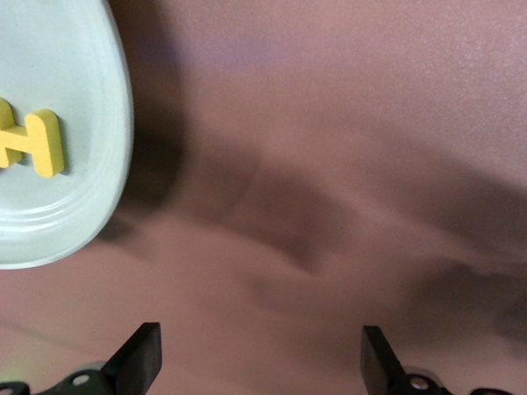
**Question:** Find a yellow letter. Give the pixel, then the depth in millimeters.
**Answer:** x=35, y=145, 153 millimetres

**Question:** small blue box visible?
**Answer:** No.

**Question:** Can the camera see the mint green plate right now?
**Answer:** Yes.

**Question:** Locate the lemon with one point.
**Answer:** Not in the image.

